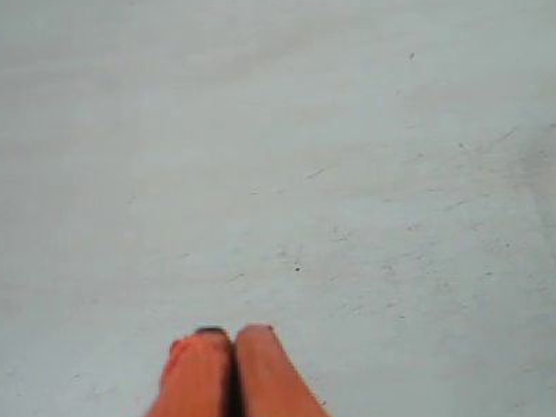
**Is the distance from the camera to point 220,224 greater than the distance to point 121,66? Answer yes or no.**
No.

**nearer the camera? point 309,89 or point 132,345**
Point 132,345.

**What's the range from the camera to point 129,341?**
42.6 centimetres.

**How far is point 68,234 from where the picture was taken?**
48.2 centimetres.

